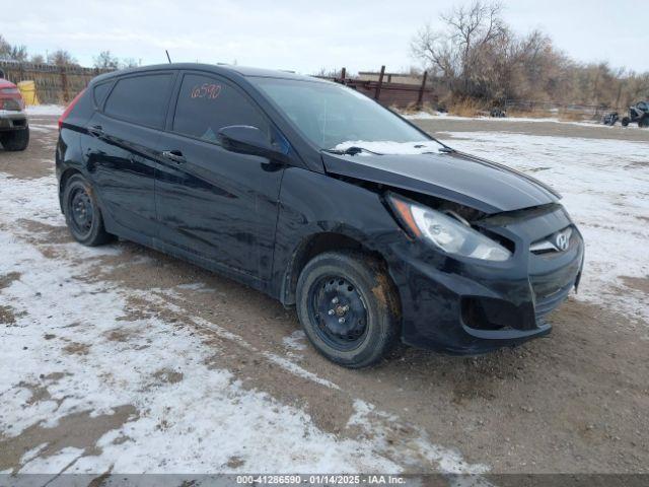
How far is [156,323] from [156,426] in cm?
111

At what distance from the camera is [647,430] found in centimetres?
254

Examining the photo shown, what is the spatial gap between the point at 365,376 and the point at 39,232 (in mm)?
3930

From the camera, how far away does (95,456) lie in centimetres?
219

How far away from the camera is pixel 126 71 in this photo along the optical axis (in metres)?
4.45

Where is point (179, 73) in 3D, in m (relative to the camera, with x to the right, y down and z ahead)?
(-1.12, -1.31, 3.90)

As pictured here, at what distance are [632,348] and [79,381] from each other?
11.2ft

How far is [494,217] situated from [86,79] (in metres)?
24.0

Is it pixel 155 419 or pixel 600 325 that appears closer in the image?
pixel 155 419

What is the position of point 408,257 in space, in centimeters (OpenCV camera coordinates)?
(43, 7, 258)

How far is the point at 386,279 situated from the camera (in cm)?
272

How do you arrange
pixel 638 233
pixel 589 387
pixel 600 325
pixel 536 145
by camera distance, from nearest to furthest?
pixel 589 387 → pixel 600 325 → pixel 638 233 → pixel 536 145

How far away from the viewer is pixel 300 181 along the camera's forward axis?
9.84ft

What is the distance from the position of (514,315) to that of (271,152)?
1.67m

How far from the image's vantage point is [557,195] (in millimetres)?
3316

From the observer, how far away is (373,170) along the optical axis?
2.81m

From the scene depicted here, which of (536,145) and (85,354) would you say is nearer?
(85,354)

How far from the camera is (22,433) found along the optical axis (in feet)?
7.55

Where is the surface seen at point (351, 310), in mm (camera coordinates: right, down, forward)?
(153, 385, 2879)

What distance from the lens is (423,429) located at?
247cm

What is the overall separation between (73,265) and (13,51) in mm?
34672

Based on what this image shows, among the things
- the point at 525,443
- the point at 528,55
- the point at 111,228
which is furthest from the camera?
the point at 528,55

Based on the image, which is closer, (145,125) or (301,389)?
(301,389)
